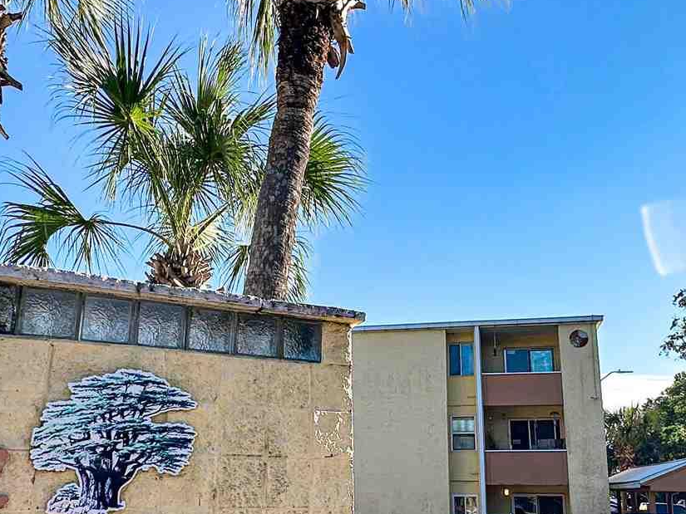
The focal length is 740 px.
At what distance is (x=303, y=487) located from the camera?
3.66 meters

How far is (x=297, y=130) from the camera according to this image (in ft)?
20.2

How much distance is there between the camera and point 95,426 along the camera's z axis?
3.18 meters

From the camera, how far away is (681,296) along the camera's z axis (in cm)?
3258

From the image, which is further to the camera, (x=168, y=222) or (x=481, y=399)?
(x=481, y=399)

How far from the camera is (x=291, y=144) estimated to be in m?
6.10

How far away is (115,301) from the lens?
3424 millimetres

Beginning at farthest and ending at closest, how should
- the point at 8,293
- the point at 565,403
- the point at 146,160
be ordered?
the point at 565,403 → the point at 146,160 → the point at 8,293

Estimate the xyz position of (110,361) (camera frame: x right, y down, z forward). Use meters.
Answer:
(-1.03, 0.48, 3.31)

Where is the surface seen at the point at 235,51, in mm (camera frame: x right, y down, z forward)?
(-1192, -2257, 8603)

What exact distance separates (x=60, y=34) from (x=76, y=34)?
16 centimetres

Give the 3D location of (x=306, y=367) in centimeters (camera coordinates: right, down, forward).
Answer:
(-19, 59, 381)

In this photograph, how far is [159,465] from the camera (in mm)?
3305

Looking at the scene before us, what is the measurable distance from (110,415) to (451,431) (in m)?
21.5

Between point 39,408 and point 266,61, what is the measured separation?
5.40 meters

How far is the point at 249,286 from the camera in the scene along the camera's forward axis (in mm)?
5676

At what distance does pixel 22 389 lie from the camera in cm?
310

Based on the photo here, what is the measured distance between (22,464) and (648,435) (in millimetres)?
57950

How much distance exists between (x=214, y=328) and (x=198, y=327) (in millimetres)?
85

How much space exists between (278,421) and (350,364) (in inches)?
19.3

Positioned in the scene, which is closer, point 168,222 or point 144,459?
point 144,459

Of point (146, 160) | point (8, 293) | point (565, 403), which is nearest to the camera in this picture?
point (8, 293)

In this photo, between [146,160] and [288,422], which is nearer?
[288,422]
